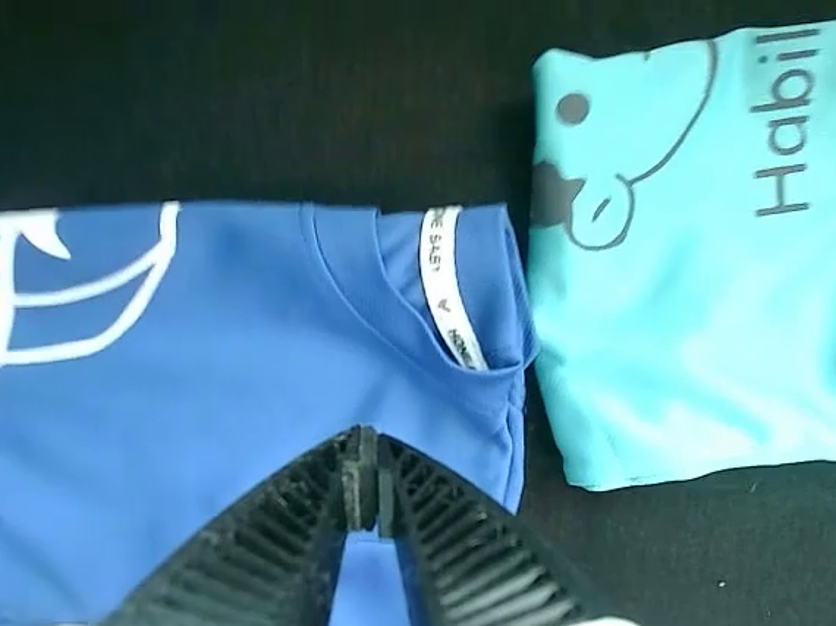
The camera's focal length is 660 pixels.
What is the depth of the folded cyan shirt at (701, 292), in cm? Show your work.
Actual span ≈ 14.0 cm
Edge pixels: (701, 40), (701, 475)
Span in the image = 475 - 40 = 435 px
Depth = focal length * actual span / span in the image = 660 * 14.0 / 435 = 21.2 cm
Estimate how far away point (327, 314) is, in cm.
22.7
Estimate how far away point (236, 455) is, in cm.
23.9
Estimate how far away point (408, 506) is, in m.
0.109
